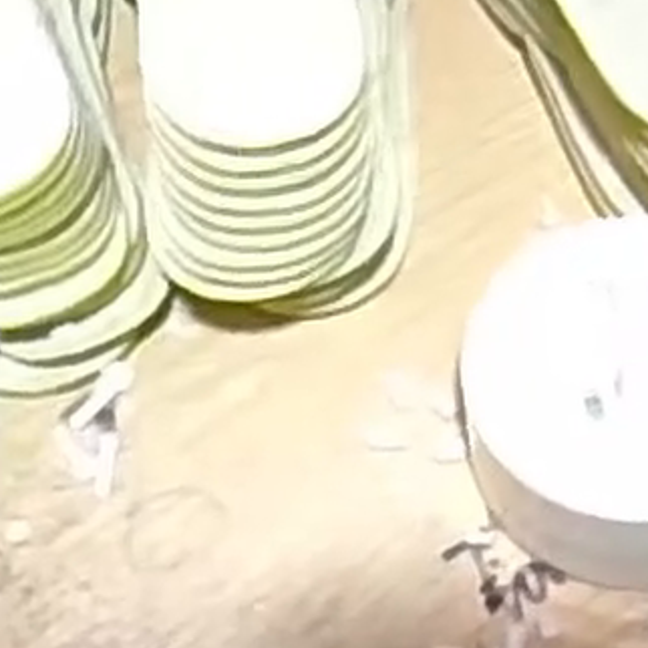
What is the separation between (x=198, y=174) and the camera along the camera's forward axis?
17.99 inches

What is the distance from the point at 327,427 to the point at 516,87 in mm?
165

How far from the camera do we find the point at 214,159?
1.485 ft

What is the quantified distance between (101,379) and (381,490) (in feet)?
0.332

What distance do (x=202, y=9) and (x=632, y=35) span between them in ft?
0.450

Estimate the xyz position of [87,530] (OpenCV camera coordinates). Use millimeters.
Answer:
(-73, 64, 483)

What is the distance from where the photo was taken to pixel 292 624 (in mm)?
458

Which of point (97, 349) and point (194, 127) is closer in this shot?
point (194, 127)

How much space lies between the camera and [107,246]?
499 millimetres

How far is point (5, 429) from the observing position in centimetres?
50.6

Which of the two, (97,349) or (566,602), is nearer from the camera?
(566,602)

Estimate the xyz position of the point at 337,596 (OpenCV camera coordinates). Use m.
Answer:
(0.004, 0.082, 0.461)

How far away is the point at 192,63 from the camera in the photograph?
0.463 metres

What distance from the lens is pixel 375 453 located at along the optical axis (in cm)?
48.5

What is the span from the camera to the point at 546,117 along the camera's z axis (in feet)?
1.833

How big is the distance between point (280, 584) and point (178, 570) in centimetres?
3.2

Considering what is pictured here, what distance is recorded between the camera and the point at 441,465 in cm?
47.7

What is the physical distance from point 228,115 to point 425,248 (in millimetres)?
104

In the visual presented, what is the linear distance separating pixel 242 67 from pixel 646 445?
0.541ft

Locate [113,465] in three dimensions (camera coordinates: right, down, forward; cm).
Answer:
(-6.6, 4.5, 49.4)

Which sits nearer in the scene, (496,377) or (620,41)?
(496,377)
